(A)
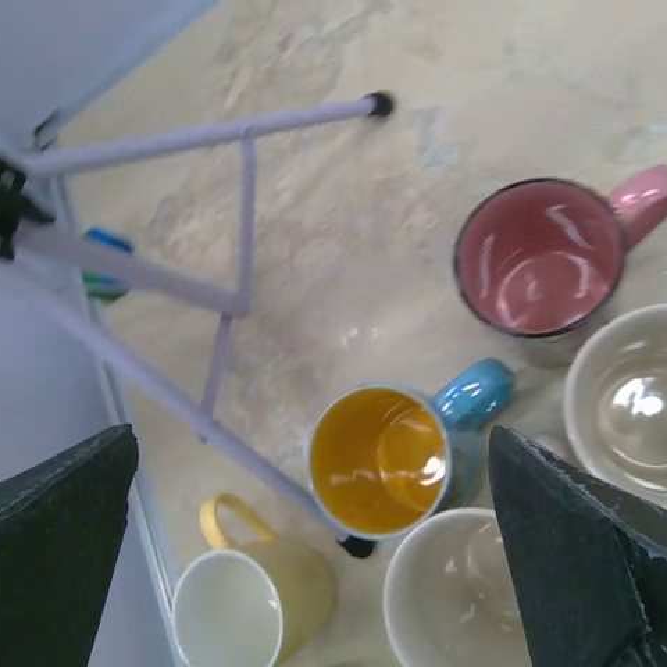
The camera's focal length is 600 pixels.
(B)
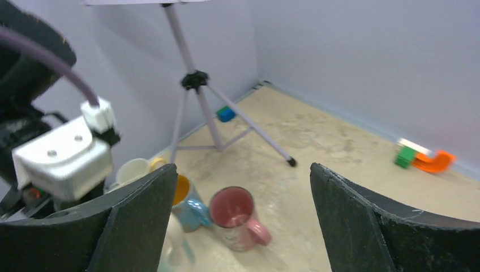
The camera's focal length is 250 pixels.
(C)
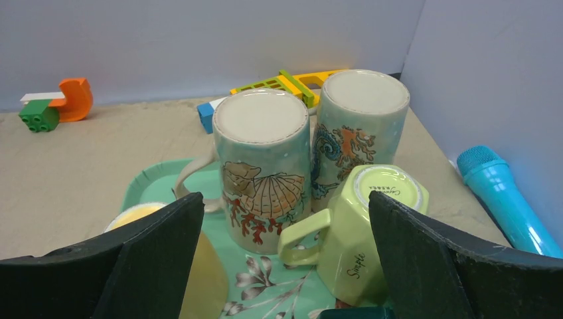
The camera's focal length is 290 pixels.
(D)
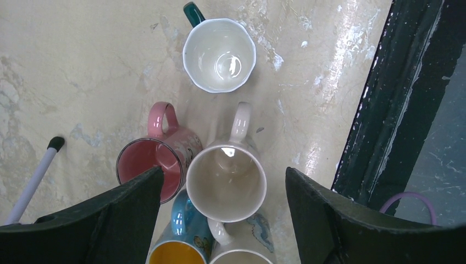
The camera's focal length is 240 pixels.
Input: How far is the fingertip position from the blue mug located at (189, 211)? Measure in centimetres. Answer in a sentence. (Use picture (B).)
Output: The blue mug located at (189, 211) sits 39.3 centimeters from the gripper's fingertips.
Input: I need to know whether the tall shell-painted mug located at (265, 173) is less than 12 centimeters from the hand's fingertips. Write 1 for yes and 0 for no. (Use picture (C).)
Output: 1
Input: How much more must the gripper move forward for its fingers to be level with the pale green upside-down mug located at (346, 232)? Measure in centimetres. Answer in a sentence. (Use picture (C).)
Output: The forward offset of the pale green upside-down mug located at (346, 232) from the gripper's fingertips along the gripper's pointing direction is 2.1 centimeters.
